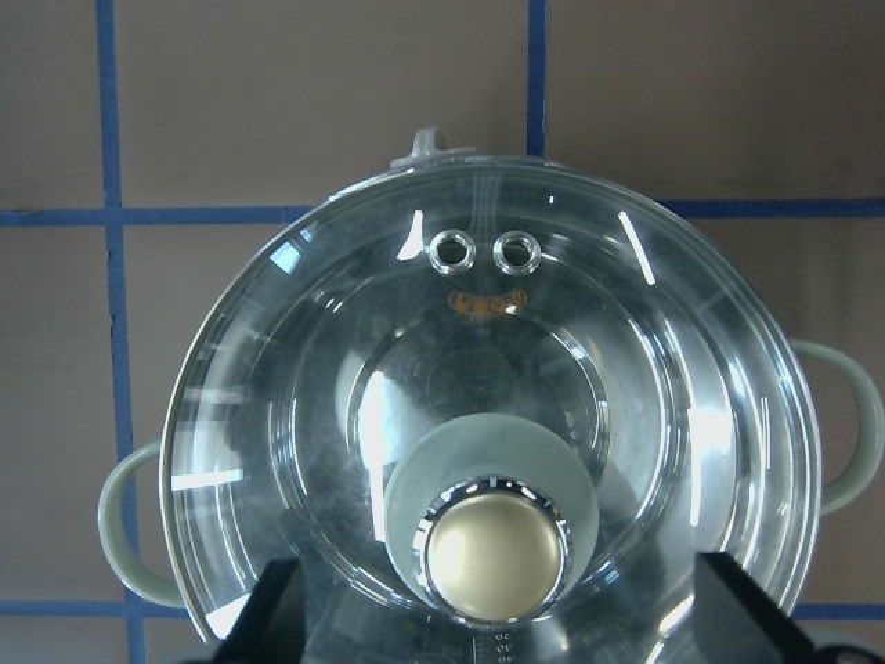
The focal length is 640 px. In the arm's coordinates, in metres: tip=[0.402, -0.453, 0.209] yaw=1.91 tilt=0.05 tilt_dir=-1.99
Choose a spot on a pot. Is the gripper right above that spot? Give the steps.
Pot: pixel (472, 477)
Going straight down, the gripper lands at: (491, 540)
Offset right in the image ≈ -0.004 m
Offset up in the image ≈ 0.014 m
Image right, in the arm's axes = (cos(yaw), sin(yaw)) = (cos(1.91), sin(1.91)) = (-0.333, 0.943)
Image up, in the arm's axes = (-sin(yaw), cos(yaw)) = (-0.943, -0.333)
Move = offset right × image right + offset up × image up = -0.004 × (-0.333, 0.943) + 0.014 × (-0.943, -0.333) = (-0.012, -0.008) m
New position = tip + move = (0.402, -0.453) + (-0.012, -0.008) = (0.390, -0.461) m
Length of the move = √((-0.012)² + (-0.008)²) = 0.014 m
Lined up (within 0.02 m)? 0.014 < 0.02, so yes
